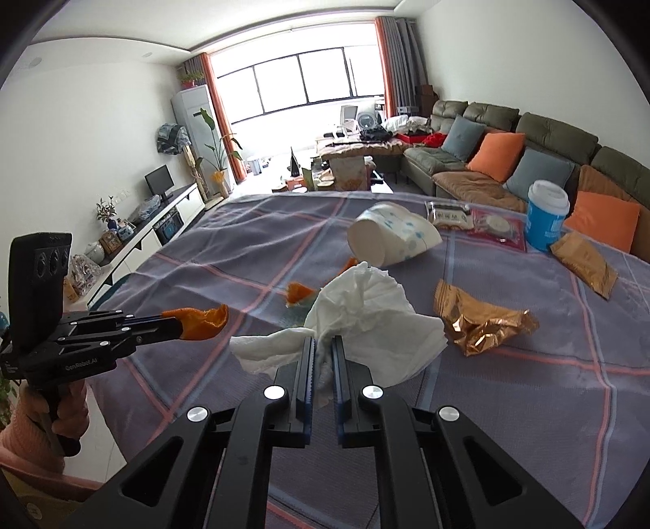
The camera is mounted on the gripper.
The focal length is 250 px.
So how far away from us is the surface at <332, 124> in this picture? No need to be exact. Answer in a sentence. The surface at <332, 124> appears at a camera distance of 3.9 m.
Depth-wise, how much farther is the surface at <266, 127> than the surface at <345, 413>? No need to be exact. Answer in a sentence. How much farther the surface at <266, 127> is than the surface at <345, 413> from the camera: 4.0 m.
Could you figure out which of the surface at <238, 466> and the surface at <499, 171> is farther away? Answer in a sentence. Measured from the camera, the farther of the surface at <238, 466> and the surface at <499, 171> is the surface at <499, 171>.
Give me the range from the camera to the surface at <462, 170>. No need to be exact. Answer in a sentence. The camera is separated from the surface at <462, 170> by 1.4 m.
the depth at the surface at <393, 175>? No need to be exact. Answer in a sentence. Looking through the camera, the surface at <393, 175> is about 2.2 m away.
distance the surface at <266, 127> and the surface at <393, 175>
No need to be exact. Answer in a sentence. Between the surface at <266, 127> and the surface at <393, 175>, the distance is 3.2 m.
